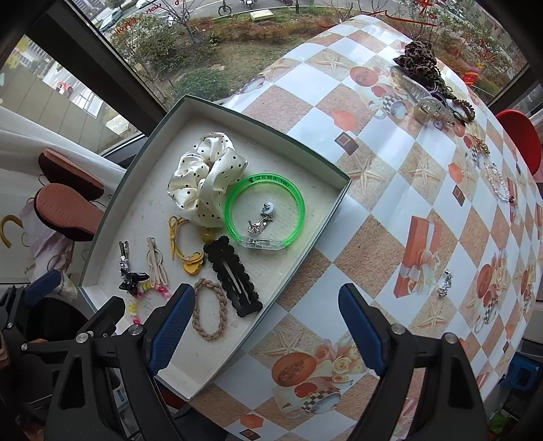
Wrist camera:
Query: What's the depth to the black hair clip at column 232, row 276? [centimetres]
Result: 19.9 cm.
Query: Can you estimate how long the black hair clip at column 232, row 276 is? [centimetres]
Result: 7.9 cm.
